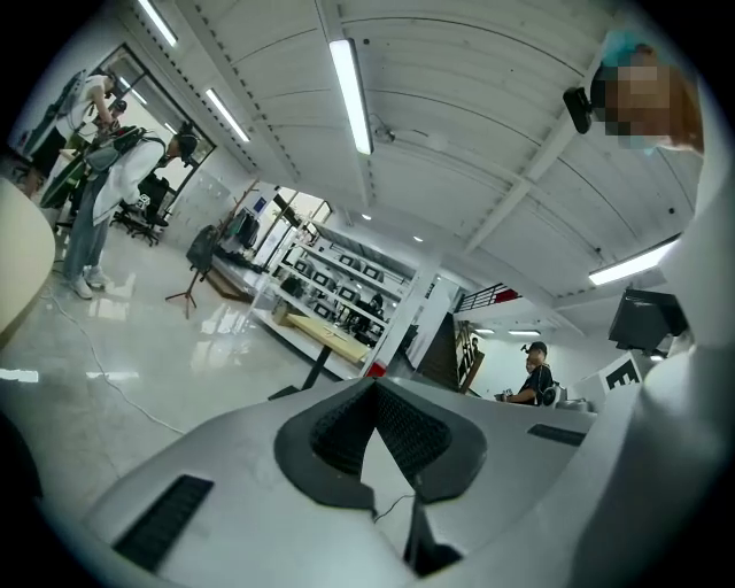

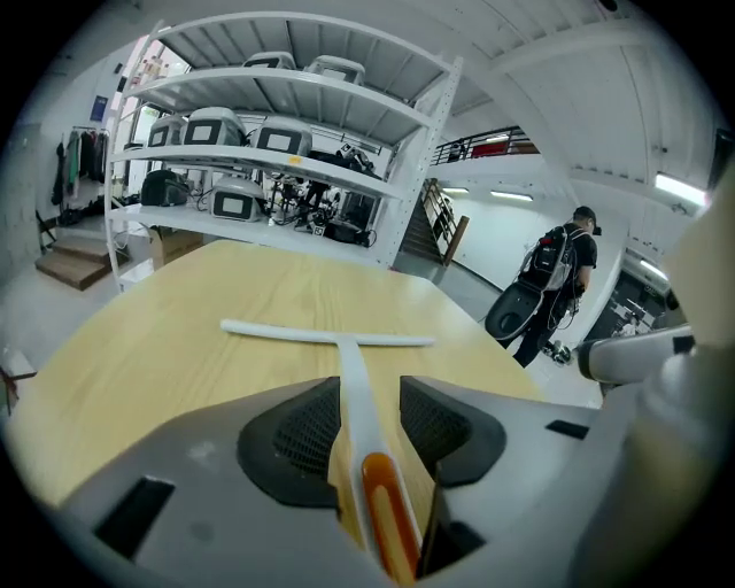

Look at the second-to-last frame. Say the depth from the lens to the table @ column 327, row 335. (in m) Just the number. 1.23
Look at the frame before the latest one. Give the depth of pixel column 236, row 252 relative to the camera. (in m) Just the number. 4.41
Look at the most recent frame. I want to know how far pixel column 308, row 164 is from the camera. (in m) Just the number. 0.65
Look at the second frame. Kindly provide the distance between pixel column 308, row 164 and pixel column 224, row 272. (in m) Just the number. 0.69
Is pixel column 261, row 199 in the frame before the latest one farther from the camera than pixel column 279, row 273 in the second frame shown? yep
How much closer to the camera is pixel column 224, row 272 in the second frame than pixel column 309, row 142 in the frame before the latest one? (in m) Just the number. 1.96
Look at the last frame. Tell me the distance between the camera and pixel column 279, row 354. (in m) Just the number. 0.15
